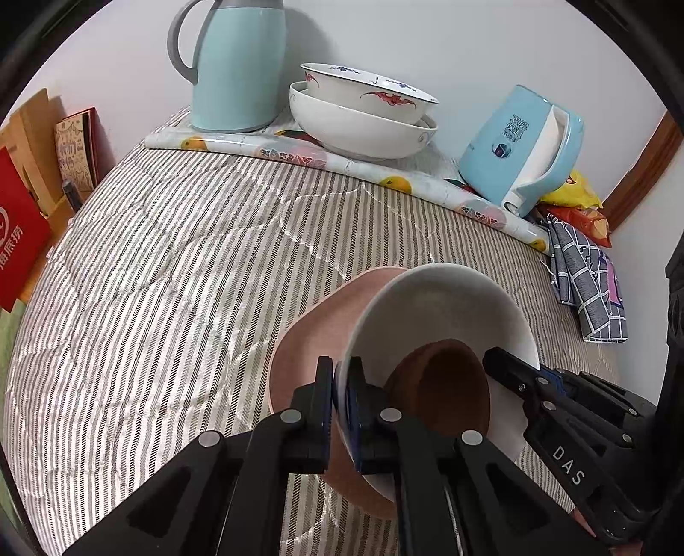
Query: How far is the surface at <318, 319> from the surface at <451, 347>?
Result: 7.2 cm.
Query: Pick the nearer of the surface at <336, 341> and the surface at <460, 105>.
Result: The surface at <336, 341>.
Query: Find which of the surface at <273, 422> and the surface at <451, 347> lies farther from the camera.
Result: The surface at <451, 347>.
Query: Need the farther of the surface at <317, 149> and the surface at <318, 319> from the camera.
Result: The surface at <317, 149>.
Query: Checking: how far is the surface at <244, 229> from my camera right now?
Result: 21.5 cm.
